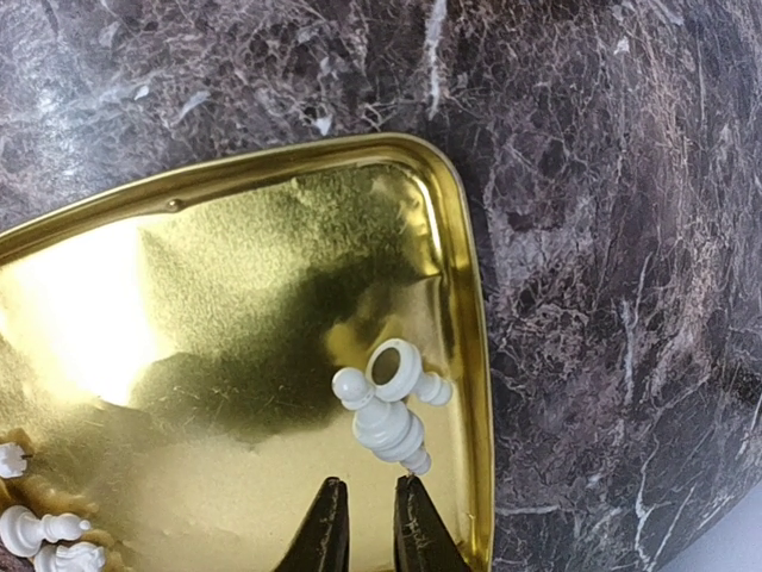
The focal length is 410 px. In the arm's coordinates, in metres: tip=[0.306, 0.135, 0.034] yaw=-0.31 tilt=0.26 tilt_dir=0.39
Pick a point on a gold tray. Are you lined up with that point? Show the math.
Gold tray: pixel (183, 310)
Spot straight below the gripper: (357, 447)
Gap right in the picture ≈ -0.043 m
Gap up in the picture ≈ 0.045 m
Picture right, in the arm's axes = (cos(yaw), sin(yaw)) = (cos(-0.31), sin(-0.31)) = (0.952, -0.305)
Picture up, in the arm's axes = (-sin(yaw), cos(yaw)) = (0.305, 0.952)
Move = gap right × picture right + gap up × picture up = -0.043 × (0.952, -0.305) + 0.045 × (0.305, 0.952) = (-0.027, 0.056) m
Target = tip + move = (0.306, 0.135) + (-0.027, 0.056) = (0.279, 0.191) m
Length of the move = √((-0.027)² + 0.056²) = 0.062 m
Lined up (within 0.02 m)? 0.062 ≥ 0.02, so no
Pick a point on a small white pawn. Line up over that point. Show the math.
Small white pawn: pixel (398, 356)
Spot straight below the gripper: (357, 447)
Gap right in the picture ≈ 0.010 m
Gap up in the picture ≈ 0.032 m
Picture right, in the arm's axes = (cos(yaw), sin(yaw)) = (cos(-0.31), sin(-0.31)) = (0.952, -0.305)
Picture up, in the arm's axes = (-sin(yaw), cos(yaw)) = (0.305, 0.952)
Move = gap right × picture right + gap up × picture up = 0.010 × (0.952, -0.305) + 0.032 × (0.305, 0.952) = (0.019, 0.027) m
Target = tip + move = (0.306, 0.135) + (0.019, 0.027) = (0.325, 0.162) m
Length of the move = √(0.019² + 0.027²) = 0.033 m
Lined up before the move (within 0.02 m)? 0.033 ≥ 0.02, so no
